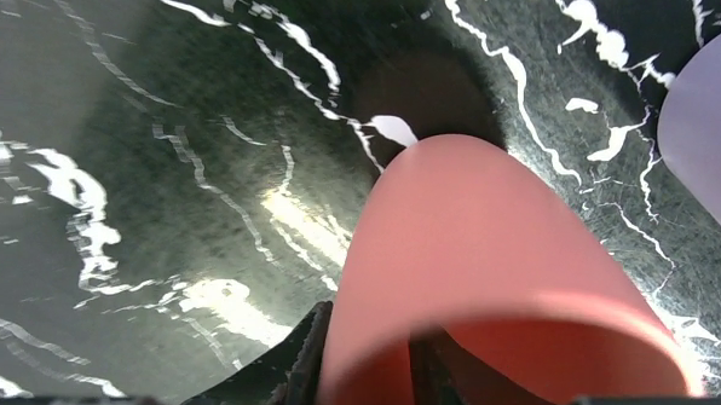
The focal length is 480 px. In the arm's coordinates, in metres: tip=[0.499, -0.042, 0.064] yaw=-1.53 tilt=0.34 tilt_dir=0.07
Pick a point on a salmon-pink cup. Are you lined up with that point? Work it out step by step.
Salmon-pink cup: at (466, 248)
Going straight down, the gripper lands at: (370, 318)
Error right in the image ~ 0.021 m
Error up in the image ~ 0.043 m
Image right, in the arm's axes = (cos(yaw), sin(yaw)) = (cos(-1.53), sin(-1.53)) = (0.041, -0.999)
Image up, in the arm's axes = (-sin(yaw), cos(yaw)) = (0.999, 0.041)
Move = error right * image right + error up * image up = 0.021 * (0.041, -0.999) + 0.043 * (0.999, 0.041) = (0.044, -0.019) m
New position = tip + move = (0.499, -0.042) + (0.044, -0.019) = (0.543, -0.061) m
Length of the move = sqrt(0.044**2 + (-0.019)**2) = 0.048 m
Lined up (within 0.02 m)? 0.048 >= 0.02, so no
